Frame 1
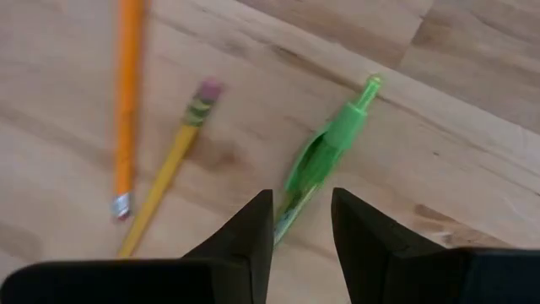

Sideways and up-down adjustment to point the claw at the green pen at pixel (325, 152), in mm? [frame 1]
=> It needs 10 mm right and 16 mm up.
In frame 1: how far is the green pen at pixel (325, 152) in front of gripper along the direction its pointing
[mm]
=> The green pen at pixel (325, 152) is 8 mm ahead.
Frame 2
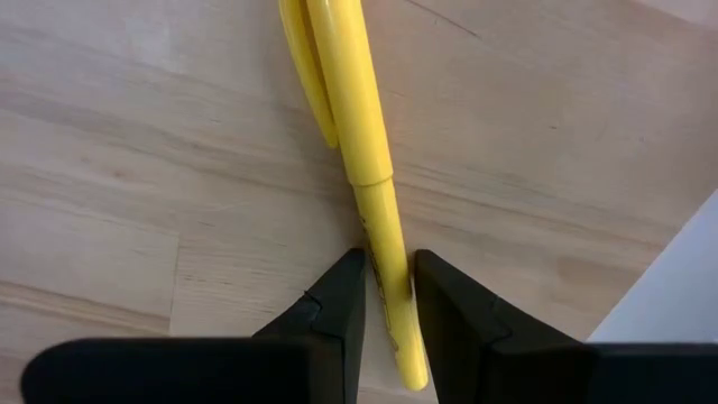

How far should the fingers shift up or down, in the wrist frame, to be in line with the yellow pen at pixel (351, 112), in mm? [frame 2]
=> Shift 48 mm up to line up.
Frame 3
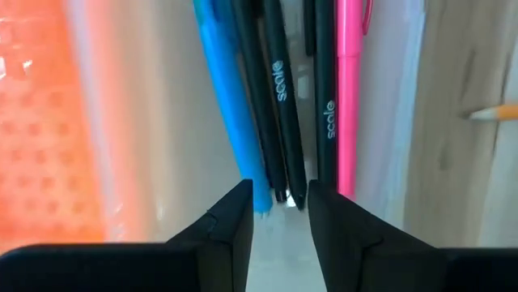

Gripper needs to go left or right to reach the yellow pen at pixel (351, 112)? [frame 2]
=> For the yellow pen at pixel (351, 112), it's left.
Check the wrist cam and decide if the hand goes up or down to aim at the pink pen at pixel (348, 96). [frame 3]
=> It's up.
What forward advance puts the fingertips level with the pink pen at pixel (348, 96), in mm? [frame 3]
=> Looks like 30 mm.
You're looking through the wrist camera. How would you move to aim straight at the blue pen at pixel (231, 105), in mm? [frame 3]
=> Just 24 mm left and 31 mm up.
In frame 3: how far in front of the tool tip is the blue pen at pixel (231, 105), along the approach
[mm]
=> The blue pen at pixel (231, 105): 29 mm.
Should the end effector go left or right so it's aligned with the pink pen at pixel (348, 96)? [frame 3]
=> I'd say right.
